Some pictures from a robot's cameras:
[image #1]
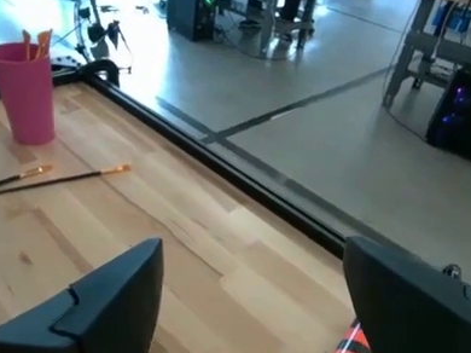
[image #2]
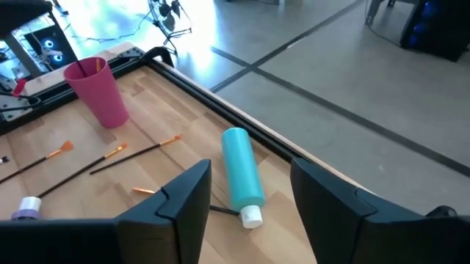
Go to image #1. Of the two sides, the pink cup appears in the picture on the left.
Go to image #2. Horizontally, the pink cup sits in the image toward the left.
